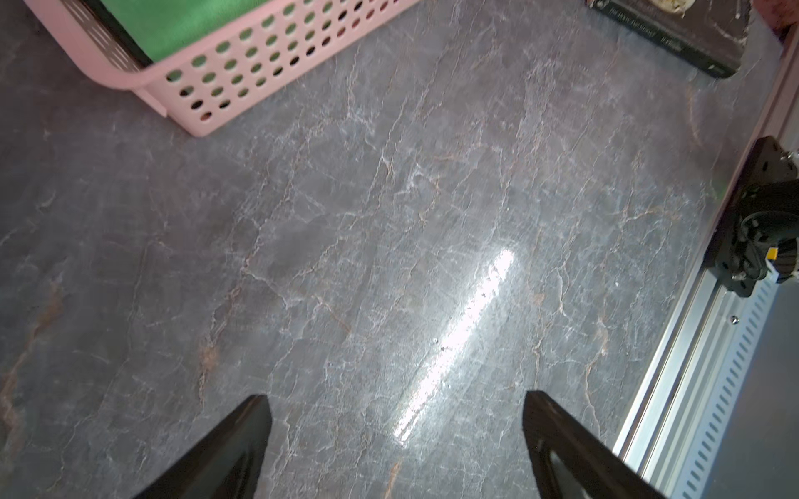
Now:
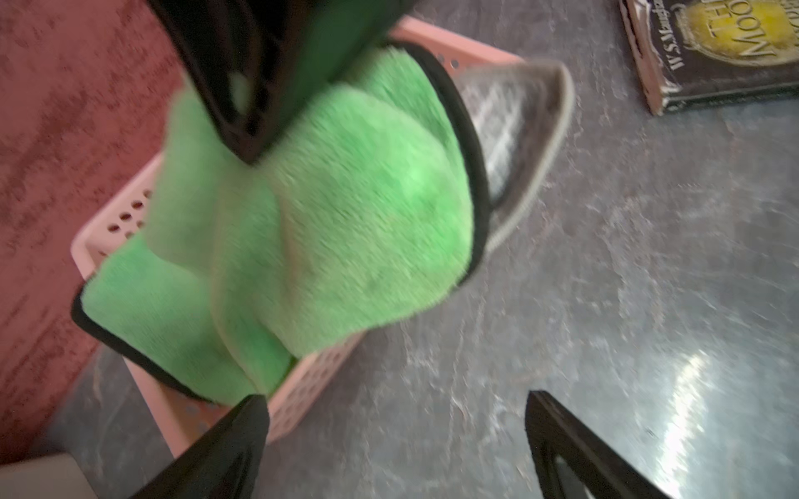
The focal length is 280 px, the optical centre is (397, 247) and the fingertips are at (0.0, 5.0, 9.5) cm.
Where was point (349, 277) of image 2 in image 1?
out of view
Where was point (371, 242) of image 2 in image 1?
out of view
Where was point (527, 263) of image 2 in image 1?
[469, 73]
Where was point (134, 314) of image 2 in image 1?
out of view
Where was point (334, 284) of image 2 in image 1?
out of view
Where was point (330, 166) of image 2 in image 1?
out of view
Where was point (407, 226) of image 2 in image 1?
out of view
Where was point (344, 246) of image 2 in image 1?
out of view
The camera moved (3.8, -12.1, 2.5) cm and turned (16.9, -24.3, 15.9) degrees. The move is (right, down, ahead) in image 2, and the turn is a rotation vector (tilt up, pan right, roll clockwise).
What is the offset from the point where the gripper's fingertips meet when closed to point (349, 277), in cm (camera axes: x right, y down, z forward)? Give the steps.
Same point in image 1: out of view, so can't triangulate
Depth by eye ≈ 10.5 cm
Right of the camera = (x - centre x) × depth / focal length = (349 - 397) × 10.5 / 280 = -1.8 cm
Down from the camera = (y - centre y) × depth / focal length = (277 - 247) × 10.5 / 280 = 1.1 cm
Offset = (right, down, depth) - fingertips = (-1.8, 1.1, 10.5) - (0.0, 5.0, 9.5) = (-1.8, -3.9, 1.0) cm
Between the fingers? no
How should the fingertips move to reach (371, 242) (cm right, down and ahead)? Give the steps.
Same point in image 1: out of view, so can't triangulate
Depth by eye ≈ 10.0 cm
Right of the camera = (x - centre x) × depth / focal length = (371 - 397) × 10.0 / 280 = -0.9 cm
Down from the camera = (y - centre y) × depth / focal length = (242 - 247) × 10.0 / 280 = -0.2 cm
Offset = (right, down, depth) - fingertips = (-0.9, -0.2, 10.0) - (0.0, 5.0, 9.5) = (-0.9, -5.2, 0.5) cm
Between the fingers? no
